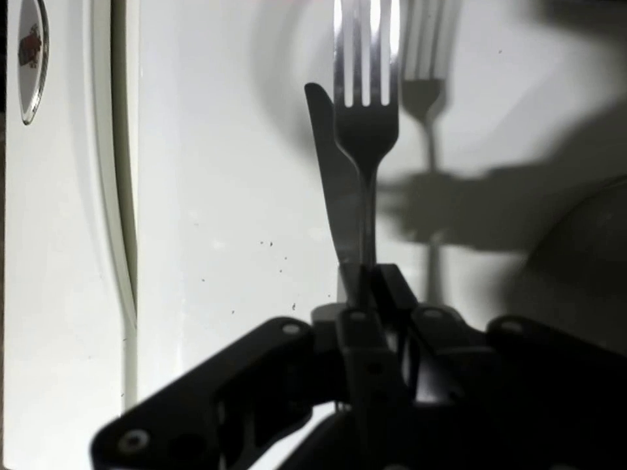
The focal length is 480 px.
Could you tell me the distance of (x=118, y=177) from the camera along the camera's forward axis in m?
0.28

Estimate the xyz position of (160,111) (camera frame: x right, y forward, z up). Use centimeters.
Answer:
(-8.2, 25.0, 6.6)

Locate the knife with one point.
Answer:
(330, 156)

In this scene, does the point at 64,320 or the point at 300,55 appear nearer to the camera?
the point at 300,55

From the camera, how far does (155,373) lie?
0.813ft

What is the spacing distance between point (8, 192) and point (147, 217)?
0.15 m

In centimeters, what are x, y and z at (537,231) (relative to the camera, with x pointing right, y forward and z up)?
(10.8, 24.0, 0.2)

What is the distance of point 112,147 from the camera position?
27.4 cm

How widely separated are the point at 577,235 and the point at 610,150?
63 mm

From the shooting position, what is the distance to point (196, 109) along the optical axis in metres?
0.25

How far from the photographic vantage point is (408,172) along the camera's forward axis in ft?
0.79

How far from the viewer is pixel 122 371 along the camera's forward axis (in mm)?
257

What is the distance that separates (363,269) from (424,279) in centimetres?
8.8

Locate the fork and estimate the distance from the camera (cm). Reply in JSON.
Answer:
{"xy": [367, 130], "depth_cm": 17.5}

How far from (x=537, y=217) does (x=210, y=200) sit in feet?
0.53

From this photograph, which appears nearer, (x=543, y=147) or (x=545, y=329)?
(x=545, y=329)

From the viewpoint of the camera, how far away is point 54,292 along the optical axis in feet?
0.94

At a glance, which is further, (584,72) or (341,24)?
(584,72)

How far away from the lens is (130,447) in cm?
8.1
